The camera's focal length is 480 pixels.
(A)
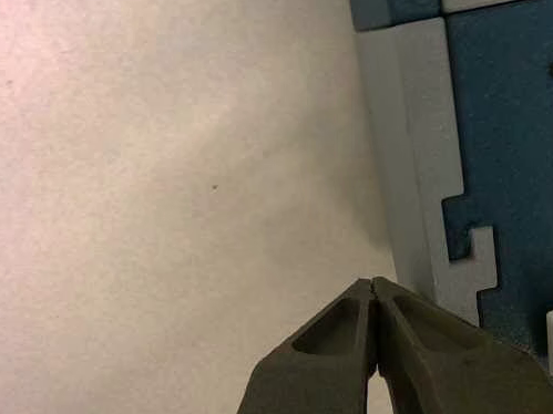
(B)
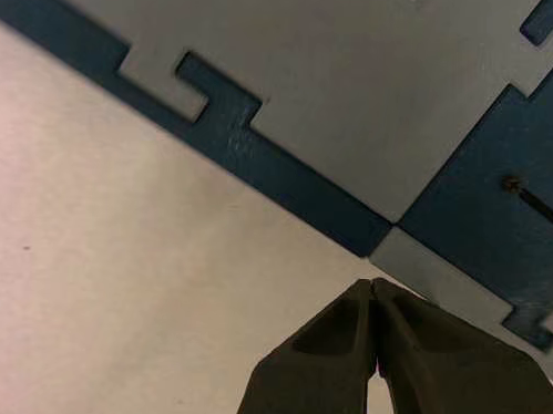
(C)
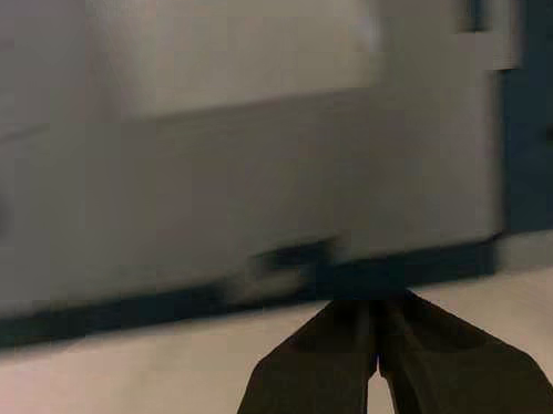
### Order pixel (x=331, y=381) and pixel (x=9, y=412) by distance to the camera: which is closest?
Pixel (x=331, y=381) is closest.

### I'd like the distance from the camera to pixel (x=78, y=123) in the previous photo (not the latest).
Roughly 18.9 cm from the viewpoint.

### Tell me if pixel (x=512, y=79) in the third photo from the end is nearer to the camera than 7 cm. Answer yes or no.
No

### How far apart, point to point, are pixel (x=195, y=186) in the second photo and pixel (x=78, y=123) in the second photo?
4.8 cm

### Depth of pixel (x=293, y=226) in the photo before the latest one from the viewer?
20.1 cm, roughly.

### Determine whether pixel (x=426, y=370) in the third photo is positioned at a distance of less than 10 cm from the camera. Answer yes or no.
Yes

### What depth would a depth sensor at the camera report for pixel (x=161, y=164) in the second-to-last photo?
Roughly 19.4 cm.

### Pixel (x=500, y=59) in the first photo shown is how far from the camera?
Its depth is about 9.9 cm.

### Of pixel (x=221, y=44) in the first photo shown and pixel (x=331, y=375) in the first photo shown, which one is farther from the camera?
Pixel (x=221, y=44) in the first photo shown sits farther back.

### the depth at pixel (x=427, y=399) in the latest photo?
About 7.5 cm.

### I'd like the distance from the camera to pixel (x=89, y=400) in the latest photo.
About 21.6 cm.

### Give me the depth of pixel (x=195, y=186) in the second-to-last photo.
It's roughly 19.6 cm from the lens.

